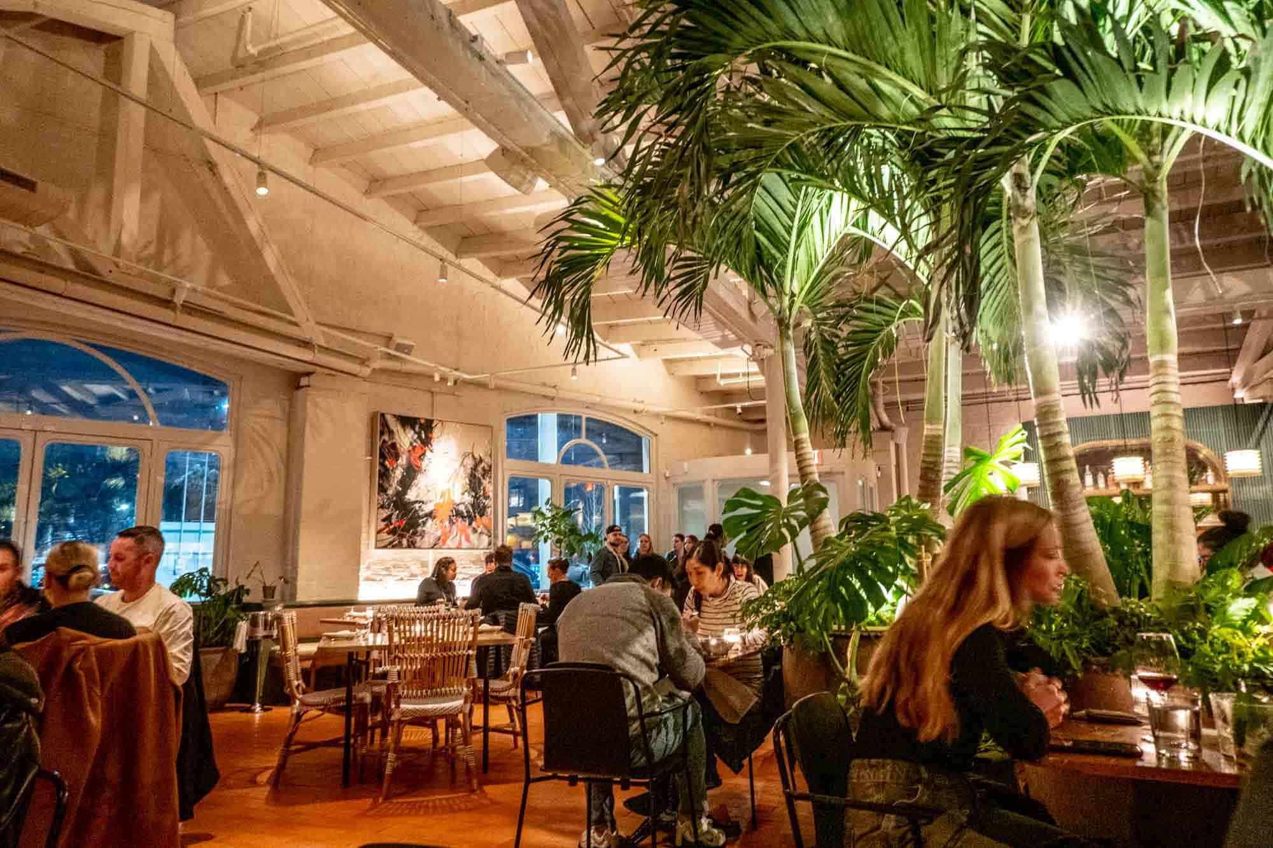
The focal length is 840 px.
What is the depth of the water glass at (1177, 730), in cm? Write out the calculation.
Edges: (1175, 688), (1175, 761)
Real size: about 16.0 cm
Size in pixels = 761 - 688 = 73 px
Depth = focal length * real size / size in pixels = 840 * 16.0 / 73 = 184.1 cm
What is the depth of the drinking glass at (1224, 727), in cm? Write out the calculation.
Edges: (1224, 692), (1225, 758)
Real size: about 14.1 cm
Size in pixels = sqrt((1225 - 1224)^2 + (758 - 692)^2) = 66 px
Depth = focal length * real size / size in pixels = 840 * 14.1 / 66 = 179.5 cm
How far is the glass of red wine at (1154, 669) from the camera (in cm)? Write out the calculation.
Edges: (1150, 632), (1150, 699)
Real size: about 15.1 cm
Size in pixels = 699 - 632 = 67 px
Depth = focal length * real size / size in pixels = 840 * 15.1 / 67 = 189.3 cm
